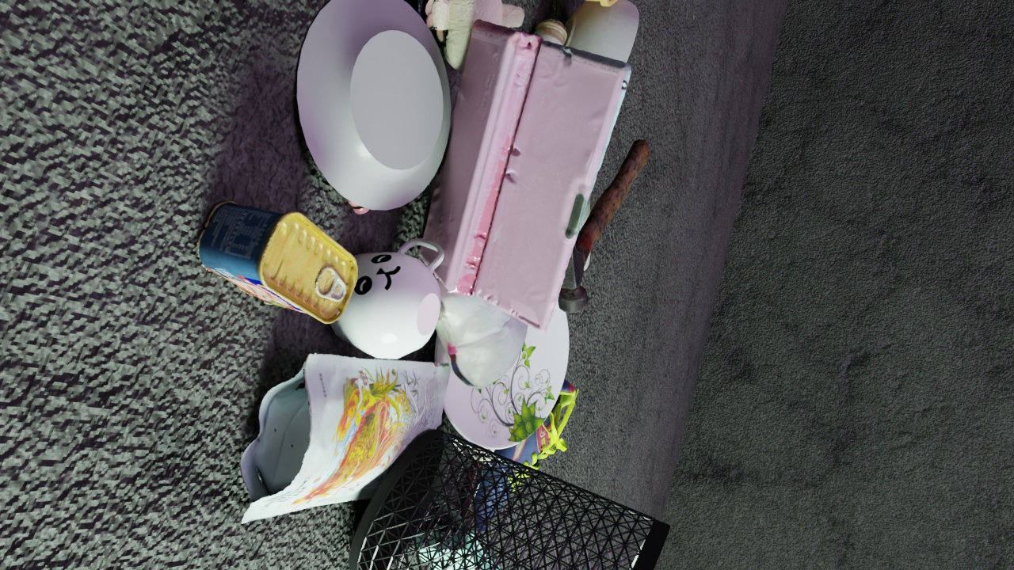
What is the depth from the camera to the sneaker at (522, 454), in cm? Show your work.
Opposite edges: (568, 382), (477, 530)
True size across the view ≈ 23.1 cm
Size in the image = √((568 − 477)² + (530 − 382)²) = 174 px
Focal length ≈ 730 px
Distance from the camera = focal length × true size ÷ size in the image = 730 × 23.1 ÷ 174 = 96.9 cm
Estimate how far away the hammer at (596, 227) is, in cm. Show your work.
Opposite edges: (636, 140), (565, 312)
True size across the view ≈ 22.7 cm
Size in the image = √((636 − 565)² + (312 − 140)²) = 186 px
Distance from the camera = focal length × true size ÷ size in the image = 730 × 22.7 ÷ 186 = 89.1 cm
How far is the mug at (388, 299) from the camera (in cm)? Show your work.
Opposite edges: (404, 243), (404, 356)
True size across the view ≈ 9.7 cm
Size in the image = 356 − 243 = 113 px
Distance from the camera = focal length × true size ÷ size in the image = 730 × 9.7 ÷ 113 = 62.7 cm
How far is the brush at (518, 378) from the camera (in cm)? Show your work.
Opposite edges: (532, 329), (527, 465)
True size across the view ≈ 17.5 cm
Size in the image = √((532 − 527)² + (465 − 329)²) = 136 px
Distance from the camera = focal length × true size ÷ size in the image = 730 × 17.5 ÷ 136 = 93.9 cm
